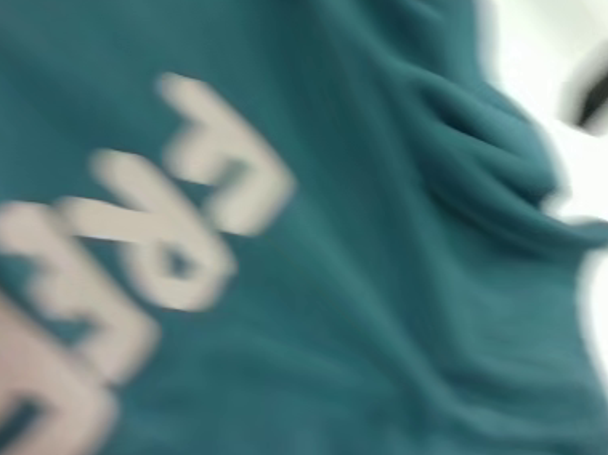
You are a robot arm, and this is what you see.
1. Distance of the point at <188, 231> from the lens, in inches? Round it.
Roughly 12 in.
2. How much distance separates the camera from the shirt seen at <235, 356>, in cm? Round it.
Roughly 30 cm.
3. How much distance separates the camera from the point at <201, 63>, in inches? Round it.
Roughly 13 in.
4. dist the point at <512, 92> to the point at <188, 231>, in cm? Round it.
Roughly 22 cm.
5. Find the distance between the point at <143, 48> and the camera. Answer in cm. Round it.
Roughly 32 cm.
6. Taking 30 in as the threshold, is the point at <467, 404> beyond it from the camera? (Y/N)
N.
